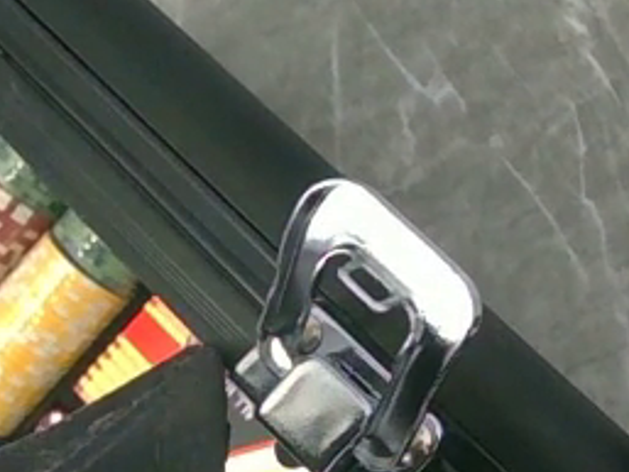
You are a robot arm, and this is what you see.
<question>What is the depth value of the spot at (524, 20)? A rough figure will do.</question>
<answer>Estimated at 16 inches.</answer>
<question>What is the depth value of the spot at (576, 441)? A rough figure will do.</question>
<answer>Estimated at 5 inches.</answer>
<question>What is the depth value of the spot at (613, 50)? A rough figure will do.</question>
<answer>Estimated at 15 inches.</answer>
